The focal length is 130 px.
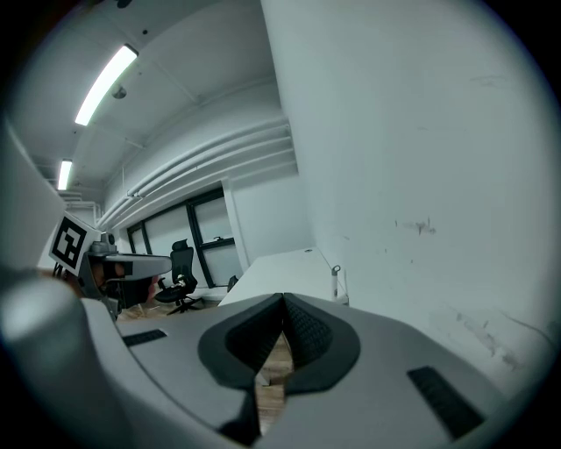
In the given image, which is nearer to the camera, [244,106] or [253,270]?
[253,270]

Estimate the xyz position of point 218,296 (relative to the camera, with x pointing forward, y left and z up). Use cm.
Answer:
(196.7, 108.0, -118.7)

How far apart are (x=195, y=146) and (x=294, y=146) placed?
1.548 m

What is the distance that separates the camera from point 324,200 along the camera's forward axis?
590 mm

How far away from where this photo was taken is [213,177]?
1748 mm

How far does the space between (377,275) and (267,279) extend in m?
0.665

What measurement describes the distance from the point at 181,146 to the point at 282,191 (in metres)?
1.861

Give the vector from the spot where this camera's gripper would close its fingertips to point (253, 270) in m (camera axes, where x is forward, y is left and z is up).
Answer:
(0.880, 0.215, -0.286)

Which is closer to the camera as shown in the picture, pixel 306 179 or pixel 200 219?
pixel 306 179

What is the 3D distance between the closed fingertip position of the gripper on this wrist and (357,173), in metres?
0.271

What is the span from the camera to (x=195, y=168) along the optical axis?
1.581 metres

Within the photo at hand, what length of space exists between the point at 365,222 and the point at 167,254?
11.382ft

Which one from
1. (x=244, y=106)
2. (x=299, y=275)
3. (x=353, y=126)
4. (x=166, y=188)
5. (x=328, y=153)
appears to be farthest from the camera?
(x=166, y=188)

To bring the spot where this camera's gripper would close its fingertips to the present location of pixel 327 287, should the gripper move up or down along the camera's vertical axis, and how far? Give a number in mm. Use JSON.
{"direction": "down", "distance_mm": 224}

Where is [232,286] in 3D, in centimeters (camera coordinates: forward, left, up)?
(199.4, 81.6, -97.7)

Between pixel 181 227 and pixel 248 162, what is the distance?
182.0 cm

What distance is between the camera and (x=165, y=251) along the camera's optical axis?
2.348m

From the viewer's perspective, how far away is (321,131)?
382 millimetres

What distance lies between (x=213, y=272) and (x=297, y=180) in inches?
86.47

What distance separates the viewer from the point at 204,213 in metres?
2.169

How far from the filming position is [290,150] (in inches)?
63.72

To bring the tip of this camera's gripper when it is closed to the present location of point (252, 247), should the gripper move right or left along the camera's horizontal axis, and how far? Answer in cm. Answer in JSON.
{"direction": "left", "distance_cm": 41.1}

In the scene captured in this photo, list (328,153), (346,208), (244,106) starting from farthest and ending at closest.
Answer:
(244,106)
(328,153)
(346,208)

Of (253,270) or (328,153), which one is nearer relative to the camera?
(328,153)

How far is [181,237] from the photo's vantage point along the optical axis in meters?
2.247

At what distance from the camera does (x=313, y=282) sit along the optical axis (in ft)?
2.073

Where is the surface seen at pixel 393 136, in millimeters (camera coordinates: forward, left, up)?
(119, -141, 115)
